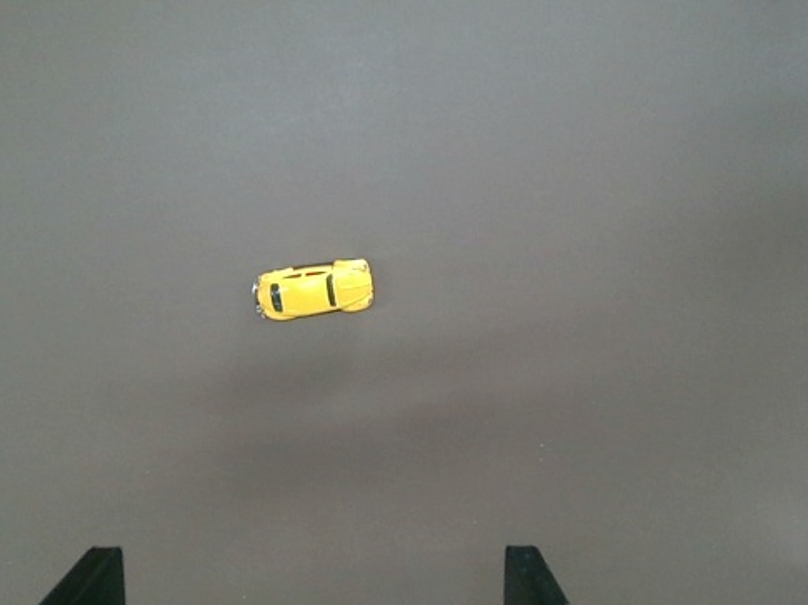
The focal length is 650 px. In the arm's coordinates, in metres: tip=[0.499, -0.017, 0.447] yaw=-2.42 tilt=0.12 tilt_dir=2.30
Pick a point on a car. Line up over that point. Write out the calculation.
Car: at (312, 289)
Spot straight below the gripper: (344, 281)
Error right in the picture ≈ -0.029 m
Error up in the picture ≈ -0.005 m
Picture right, in the arm's axes = (cos(yaw), sin(yaw)) = (cos(-2.42), sin(-2.42)) = (-0.751, -0.661)
Picture up, in the arm's axes = (-sin(yaw), cos(yaw)) = (0.661, -0.751)
Move = error right * picture right + error up * picture up = -0.029 * (-0.751, -0.661) + (-0.005) * (0.661, -0.751) = (0.018, 0.023) m
Target = tip + move = (0.499, -0.017) + (0.018, 0.023) = (0.517, 0.006) m
Distance to move = sqrt(0.018^2 + 0.023^2) = 0.029 m
Lined up already (within 0.02 m)? 0.029 >= 0.02, so no
